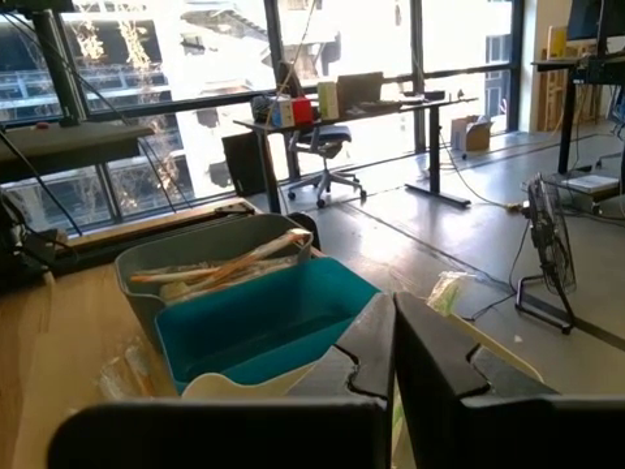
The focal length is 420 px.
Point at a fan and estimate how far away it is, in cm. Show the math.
Location: (542, 213)
Edges: (545, 184), (545, 322)
Span in pixels = 322 - 184 = 138 px
Real span ≈ 59.7 cm
Depth = focal length · real span / span in pixels = 420 · 59.7 / 138 = 181.7 cm
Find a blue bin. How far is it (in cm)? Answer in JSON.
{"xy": [248, 332], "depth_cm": 43.5}
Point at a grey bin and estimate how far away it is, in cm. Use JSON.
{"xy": [222, 241], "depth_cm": 54.3}
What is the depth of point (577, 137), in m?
3.942
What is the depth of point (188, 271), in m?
0.497
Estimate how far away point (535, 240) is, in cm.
179.3
